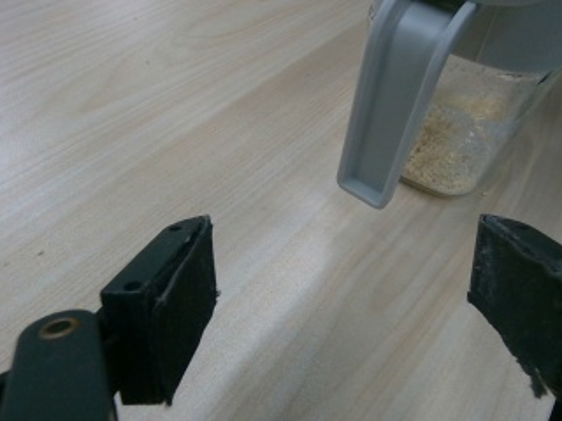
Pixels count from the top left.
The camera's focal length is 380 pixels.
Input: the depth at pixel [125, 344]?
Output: 66 mm
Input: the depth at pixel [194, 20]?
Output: 260 mm
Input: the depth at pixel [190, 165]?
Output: 183 mm
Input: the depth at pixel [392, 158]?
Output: 125 mm
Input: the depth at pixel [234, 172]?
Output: 180 mm
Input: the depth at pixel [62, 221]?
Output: 163 mm
